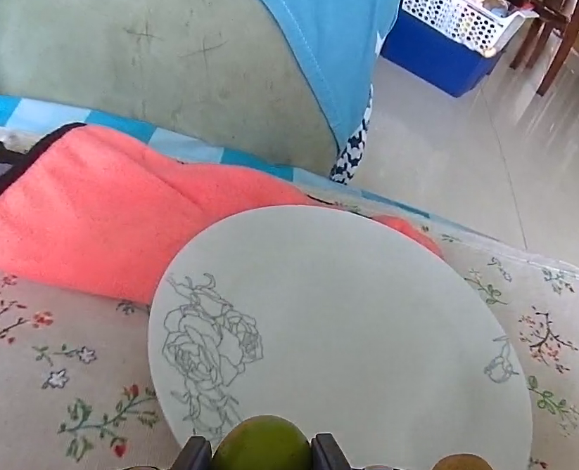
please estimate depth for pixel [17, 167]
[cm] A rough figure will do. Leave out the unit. 25
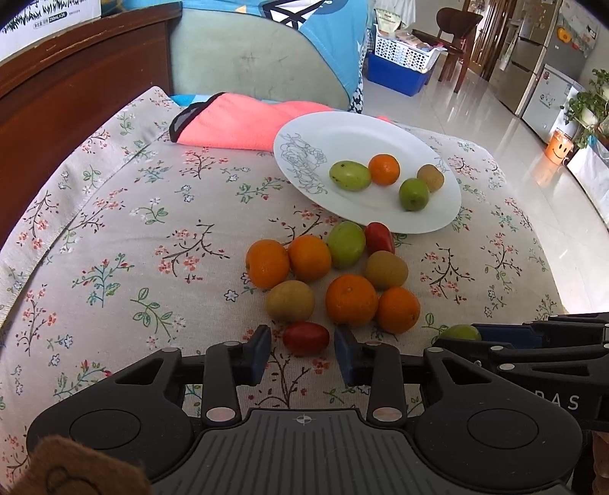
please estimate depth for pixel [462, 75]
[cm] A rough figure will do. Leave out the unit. 172
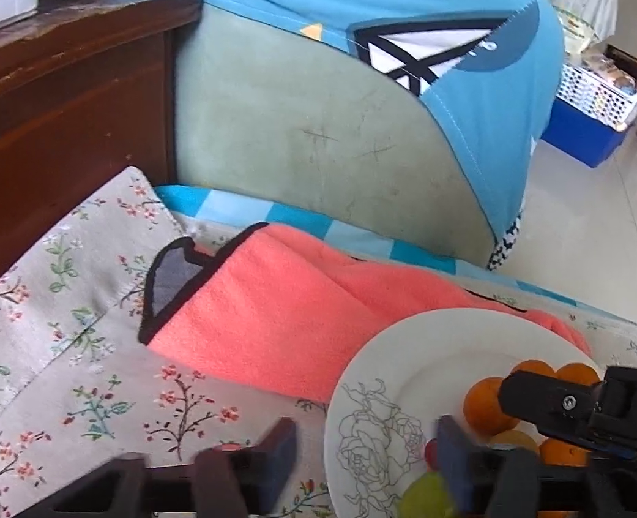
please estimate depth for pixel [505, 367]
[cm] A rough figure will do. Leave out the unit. 26
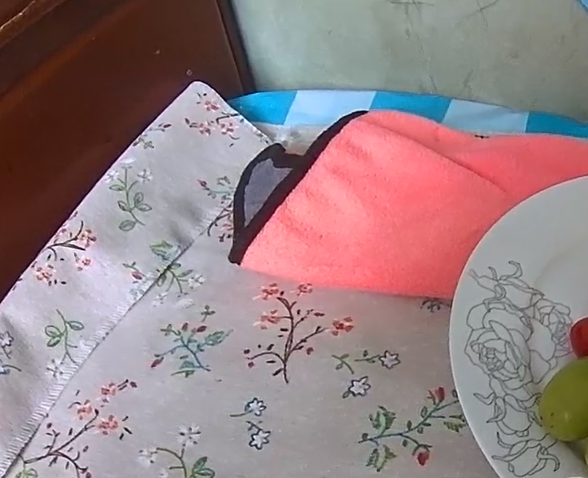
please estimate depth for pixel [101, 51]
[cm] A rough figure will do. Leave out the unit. 34
